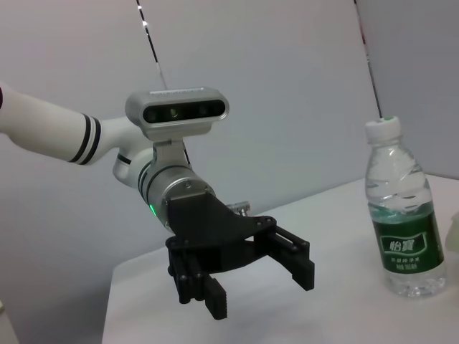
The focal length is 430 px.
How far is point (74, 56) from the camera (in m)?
0.769
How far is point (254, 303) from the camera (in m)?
0.535
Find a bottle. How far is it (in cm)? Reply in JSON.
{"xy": [397, 189], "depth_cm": 42.0}
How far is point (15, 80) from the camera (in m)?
0.756
